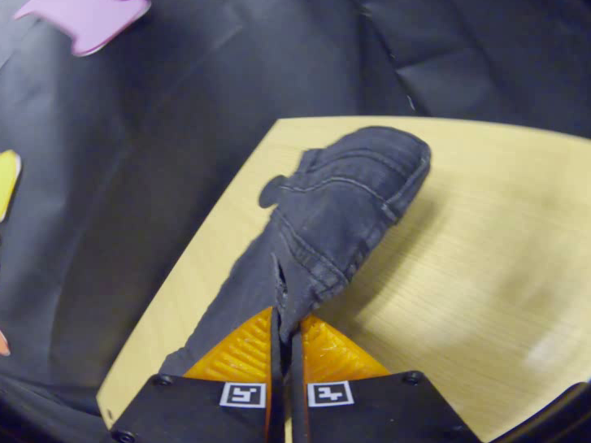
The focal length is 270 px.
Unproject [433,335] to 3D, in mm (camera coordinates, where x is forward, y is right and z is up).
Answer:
(139, 90, -86)

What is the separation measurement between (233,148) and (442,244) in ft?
1.393

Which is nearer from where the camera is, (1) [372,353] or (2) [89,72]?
(1) [372,353]

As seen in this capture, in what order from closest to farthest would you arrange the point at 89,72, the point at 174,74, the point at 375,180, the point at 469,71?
the point at 375,180
the point at 89,72
the point at 174,74
the point at 469,71

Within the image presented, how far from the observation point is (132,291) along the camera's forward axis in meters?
0.446

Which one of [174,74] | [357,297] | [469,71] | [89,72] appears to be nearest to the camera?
[357,297]

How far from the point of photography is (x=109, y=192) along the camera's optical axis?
0.360m

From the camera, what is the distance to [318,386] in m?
0.065

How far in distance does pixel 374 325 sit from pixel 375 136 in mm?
146

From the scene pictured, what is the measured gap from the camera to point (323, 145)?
0.346 meters

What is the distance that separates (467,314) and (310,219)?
12.4 cm

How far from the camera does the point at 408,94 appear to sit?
663 mm

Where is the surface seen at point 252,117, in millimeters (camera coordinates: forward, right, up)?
(479, -85, 235)

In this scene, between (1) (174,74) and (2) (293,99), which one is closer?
(1) (174,74)

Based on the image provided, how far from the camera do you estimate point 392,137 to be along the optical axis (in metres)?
0.136

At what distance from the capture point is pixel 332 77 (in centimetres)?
50.6

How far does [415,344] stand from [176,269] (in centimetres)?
42.0

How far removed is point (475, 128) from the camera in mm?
190

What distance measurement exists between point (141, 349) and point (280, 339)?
1.538ft

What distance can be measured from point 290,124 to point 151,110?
0.256 metres

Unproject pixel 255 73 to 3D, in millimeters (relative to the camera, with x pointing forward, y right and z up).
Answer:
(442, -77, 335)

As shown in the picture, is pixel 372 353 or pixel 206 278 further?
pixel 206 278

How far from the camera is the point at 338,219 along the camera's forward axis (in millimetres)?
131
